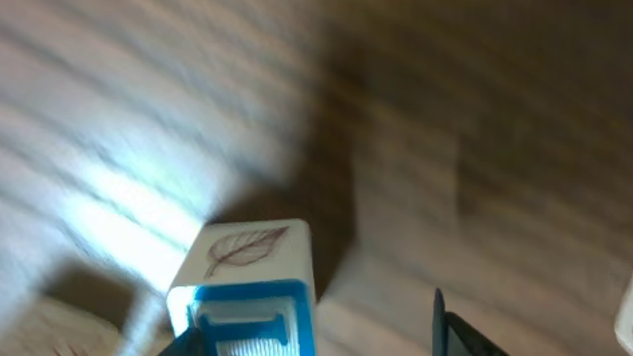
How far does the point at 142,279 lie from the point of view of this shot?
12.2 cm
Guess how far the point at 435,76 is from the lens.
10.6 cm
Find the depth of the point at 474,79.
10.6 cm
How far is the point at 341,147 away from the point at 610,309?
9.5 cm
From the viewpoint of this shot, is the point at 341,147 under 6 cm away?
no
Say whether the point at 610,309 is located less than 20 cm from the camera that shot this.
yes
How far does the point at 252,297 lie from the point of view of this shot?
9.0 cm
